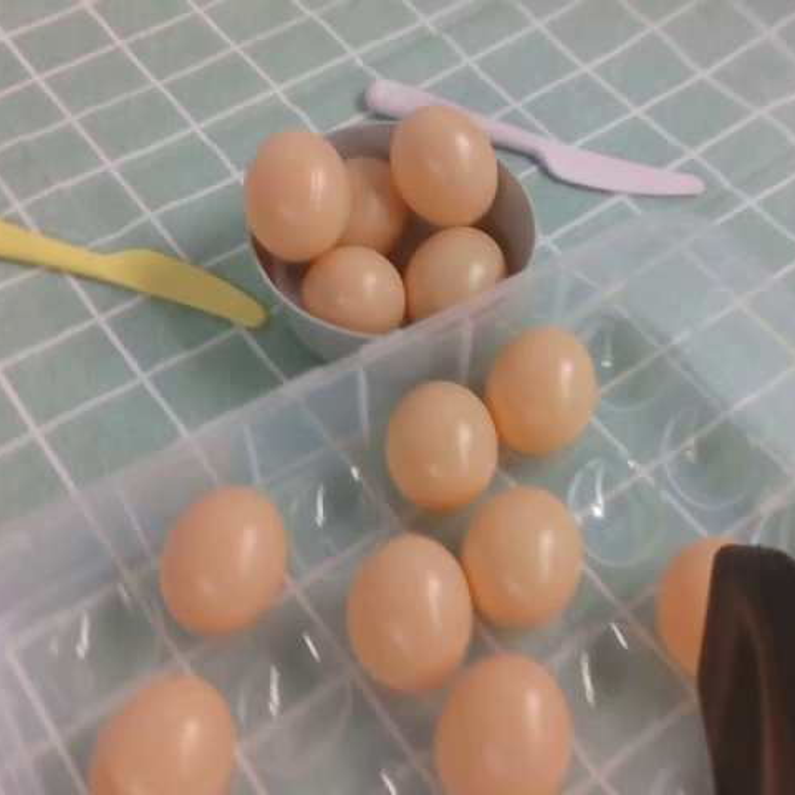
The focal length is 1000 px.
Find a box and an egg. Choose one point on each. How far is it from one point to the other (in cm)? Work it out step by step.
Box: pixel (37, 582), depth ≈ 35.0 cm
Egg: pixel (689, 605), depth ≈ 33.8 cm
Difference across the image ≈ 22.2 cm
Depth difference = 35.0 − 33.8 = 1.2 cm
Straight-line distance = √(difference across the image² + depth difference²) = √(22.2² + 1.2²) = 22.2 cm
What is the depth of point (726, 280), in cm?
44.8
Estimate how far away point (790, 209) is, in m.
0.478
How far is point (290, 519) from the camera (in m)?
0.387
